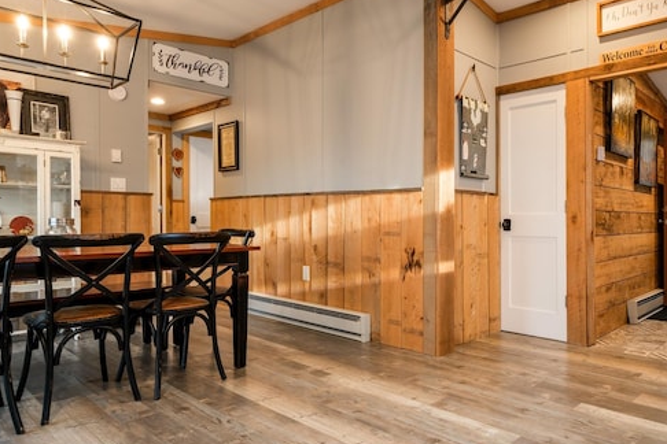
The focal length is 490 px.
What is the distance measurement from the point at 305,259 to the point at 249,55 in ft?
7.32

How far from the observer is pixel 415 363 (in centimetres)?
316

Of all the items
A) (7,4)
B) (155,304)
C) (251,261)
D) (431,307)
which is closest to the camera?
(155,304)

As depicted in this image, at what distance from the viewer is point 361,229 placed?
3.90m

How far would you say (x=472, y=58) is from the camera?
3.82 meters

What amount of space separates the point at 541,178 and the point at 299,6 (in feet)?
8.36

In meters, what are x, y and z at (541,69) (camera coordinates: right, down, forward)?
(1.67, -1.23, 3.82)

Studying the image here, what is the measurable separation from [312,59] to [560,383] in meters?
3.23

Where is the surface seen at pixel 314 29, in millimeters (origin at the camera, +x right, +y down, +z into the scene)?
(-155, -1687, 4297)

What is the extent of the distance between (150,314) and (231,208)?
2.58 meters

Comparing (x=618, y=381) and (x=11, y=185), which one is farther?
(x=11, y=185)

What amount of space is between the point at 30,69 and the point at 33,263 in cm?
250

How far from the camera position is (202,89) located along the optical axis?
508cm

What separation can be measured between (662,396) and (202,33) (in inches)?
189

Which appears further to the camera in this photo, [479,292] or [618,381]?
[479,292]

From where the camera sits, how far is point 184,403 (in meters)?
2.51

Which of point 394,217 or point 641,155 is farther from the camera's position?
point 641,155

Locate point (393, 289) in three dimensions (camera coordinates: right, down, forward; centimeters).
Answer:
(46, 52, 367)

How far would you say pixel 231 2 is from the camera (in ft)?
13.7

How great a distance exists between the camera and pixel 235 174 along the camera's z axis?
526 centimetres

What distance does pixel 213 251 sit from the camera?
2.96 m

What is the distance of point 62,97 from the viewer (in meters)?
4.28

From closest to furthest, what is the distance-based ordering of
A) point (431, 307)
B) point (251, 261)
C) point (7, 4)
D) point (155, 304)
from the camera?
point (155, 304) → point (431, 307) → point (7, 4) → point (251, 261)
